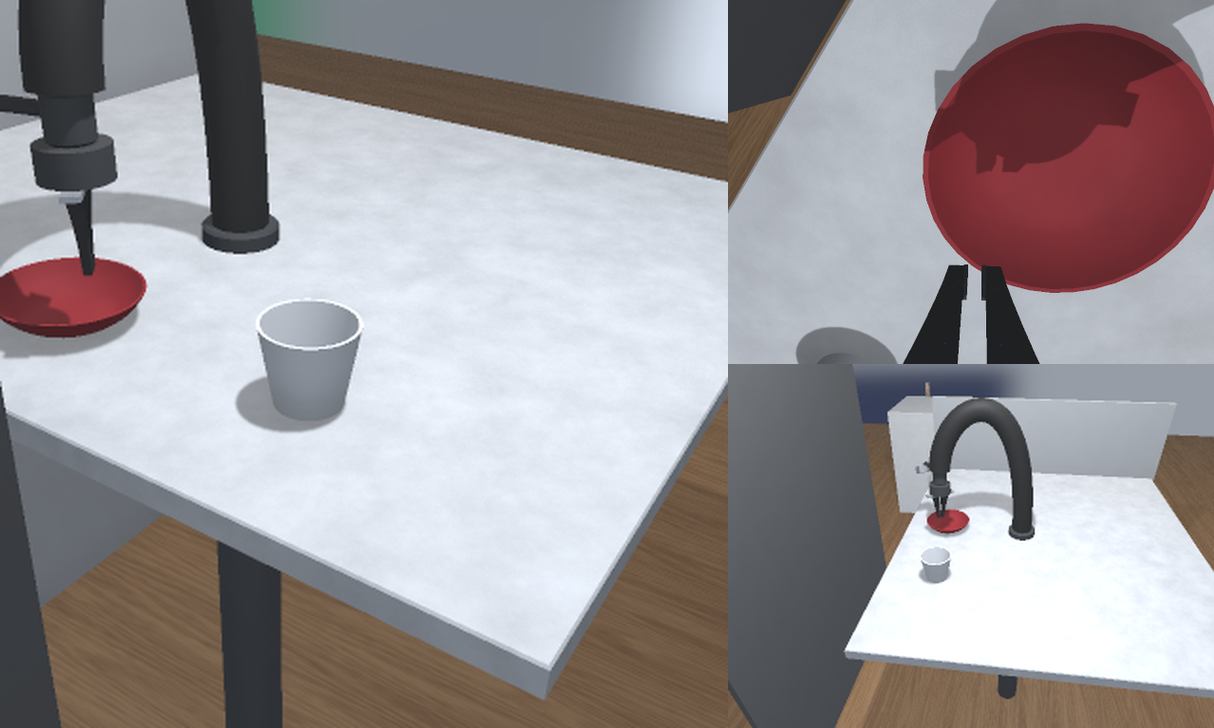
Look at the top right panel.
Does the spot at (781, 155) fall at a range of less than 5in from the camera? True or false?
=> false
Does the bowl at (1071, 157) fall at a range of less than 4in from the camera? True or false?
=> false
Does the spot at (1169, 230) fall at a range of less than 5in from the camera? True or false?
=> false
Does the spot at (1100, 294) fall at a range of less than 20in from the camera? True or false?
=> true
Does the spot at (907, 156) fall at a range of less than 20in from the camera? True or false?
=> true
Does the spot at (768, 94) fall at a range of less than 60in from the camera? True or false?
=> true
